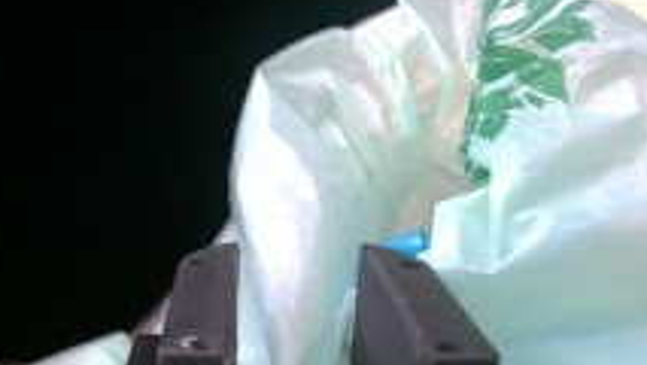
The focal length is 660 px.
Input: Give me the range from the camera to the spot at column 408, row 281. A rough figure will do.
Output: 4 in
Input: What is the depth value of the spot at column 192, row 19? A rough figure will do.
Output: 39 in
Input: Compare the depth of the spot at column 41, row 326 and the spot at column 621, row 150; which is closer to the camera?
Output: the spot at column 621, row 150
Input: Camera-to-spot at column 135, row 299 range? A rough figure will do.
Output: 41 in
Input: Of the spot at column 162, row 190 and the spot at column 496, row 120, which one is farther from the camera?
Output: the spot at column 162, row 190
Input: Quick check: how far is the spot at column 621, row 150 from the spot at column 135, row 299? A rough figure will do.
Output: 38 in
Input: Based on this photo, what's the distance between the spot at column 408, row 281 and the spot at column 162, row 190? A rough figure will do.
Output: 38 in
